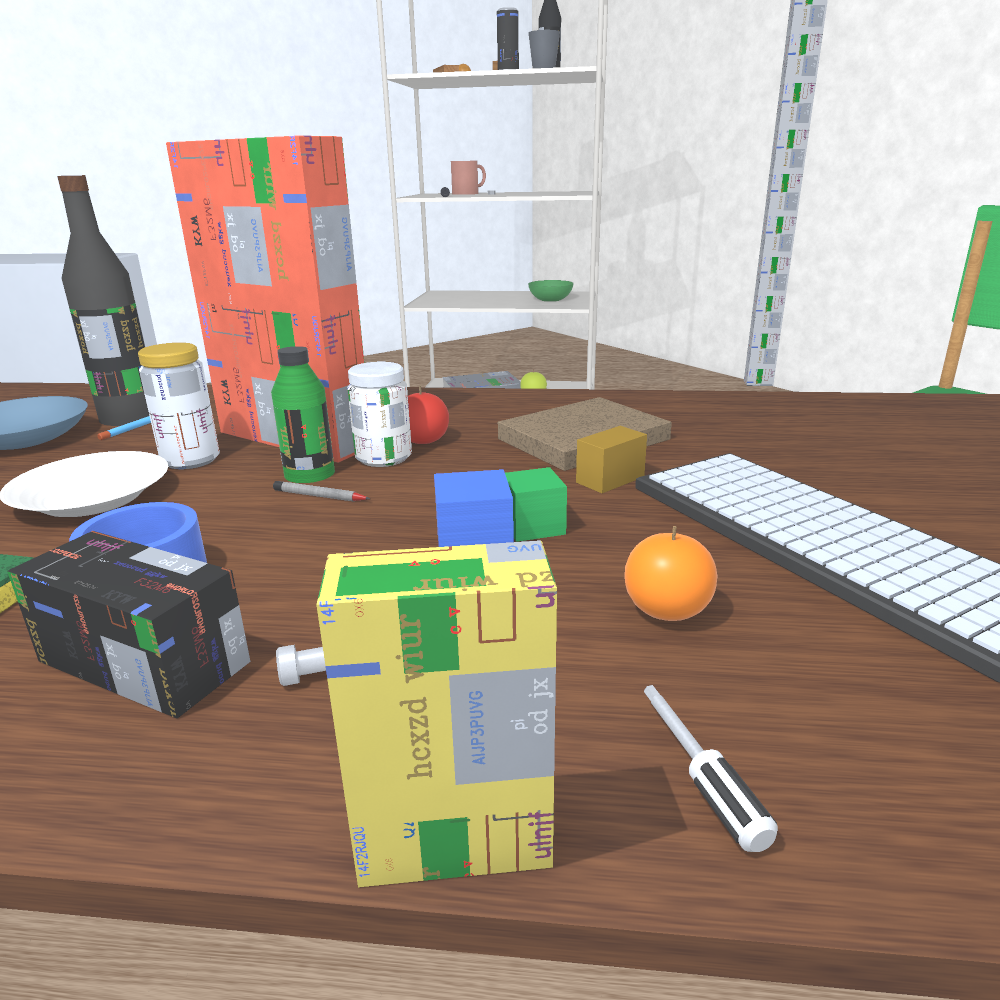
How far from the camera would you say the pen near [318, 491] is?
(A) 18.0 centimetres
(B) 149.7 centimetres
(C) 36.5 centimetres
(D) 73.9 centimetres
(D)
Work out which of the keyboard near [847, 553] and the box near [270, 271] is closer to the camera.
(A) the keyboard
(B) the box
(A)
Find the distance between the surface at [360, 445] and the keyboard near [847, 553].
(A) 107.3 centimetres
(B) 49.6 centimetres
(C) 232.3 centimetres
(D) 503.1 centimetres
(B)
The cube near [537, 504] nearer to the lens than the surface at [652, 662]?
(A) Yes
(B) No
(B)
